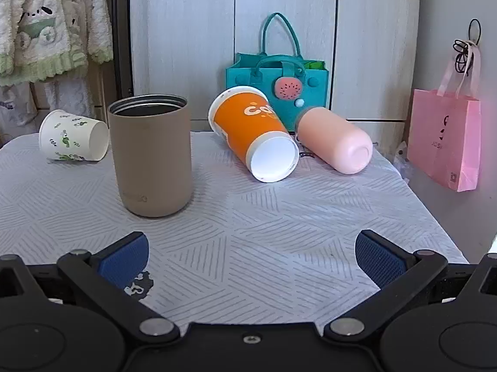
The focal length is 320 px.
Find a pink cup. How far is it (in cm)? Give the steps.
Position in the image: (334, 141)
Opposite edges: (320, 158), (346, 120)
Size in pixels = √((346 − 320)² + (158 − 120)²) = 46 px
Real size ≈ 6.0 cm
Distance = focal length × real size / size in pixels = 320 × 6.0 / 46 = 41.7 cm
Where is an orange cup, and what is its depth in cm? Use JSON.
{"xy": [253, 135], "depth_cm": 35.7}
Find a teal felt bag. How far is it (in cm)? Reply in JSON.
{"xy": [277, 85], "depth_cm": 87.3}
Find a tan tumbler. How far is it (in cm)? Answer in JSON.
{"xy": [152, 154], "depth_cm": 26.4}
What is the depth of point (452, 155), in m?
0.79
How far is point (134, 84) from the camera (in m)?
1.05
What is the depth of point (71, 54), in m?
0.74
